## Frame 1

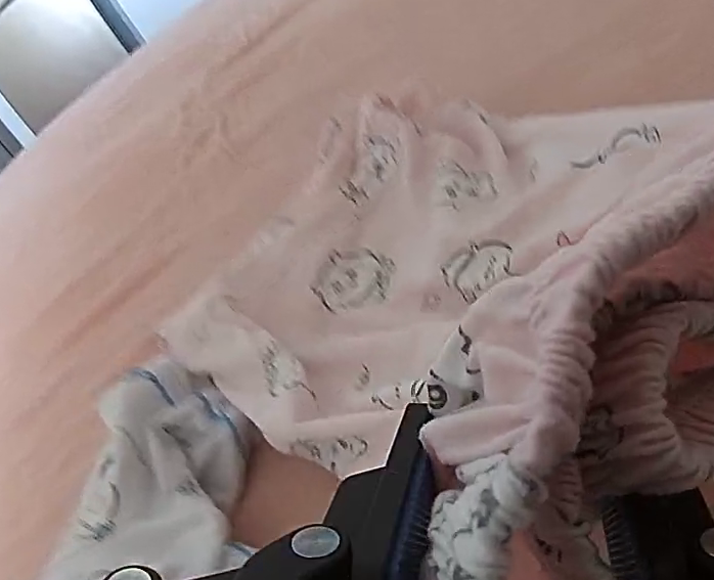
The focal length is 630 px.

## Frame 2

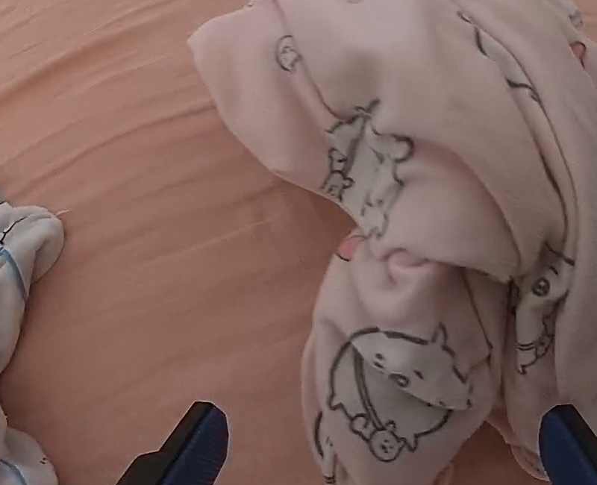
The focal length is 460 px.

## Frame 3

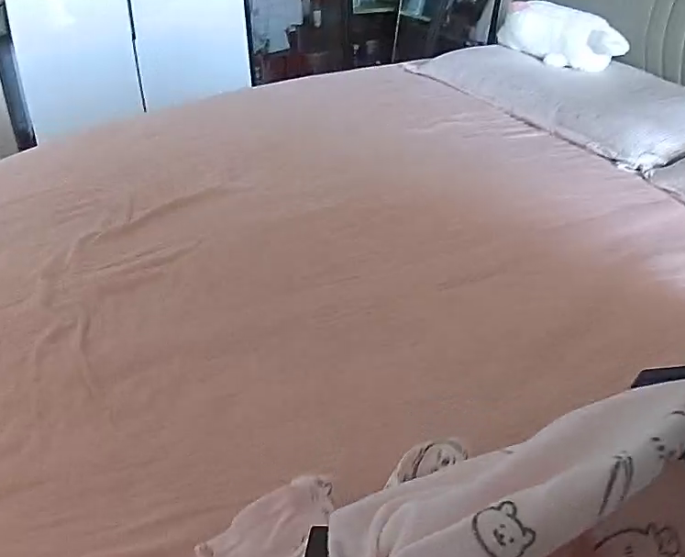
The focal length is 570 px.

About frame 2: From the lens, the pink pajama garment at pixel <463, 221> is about 113 millimetres away.
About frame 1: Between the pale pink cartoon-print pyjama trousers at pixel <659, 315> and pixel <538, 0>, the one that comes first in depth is the pale pink cartoon-print pyjama trousers at pixel <659, 315>.
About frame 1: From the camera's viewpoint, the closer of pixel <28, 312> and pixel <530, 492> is pixel <530, 492>.
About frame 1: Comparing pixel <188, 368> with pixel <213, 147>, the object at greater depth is pixel <213, 147>.
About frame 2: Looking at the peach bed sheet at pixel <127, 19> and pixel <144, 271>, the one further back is the peach bed sheet at pixel <127, 19>.
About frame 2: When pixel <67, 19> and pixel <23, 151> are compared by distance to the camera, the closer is pixel <23, 151>.
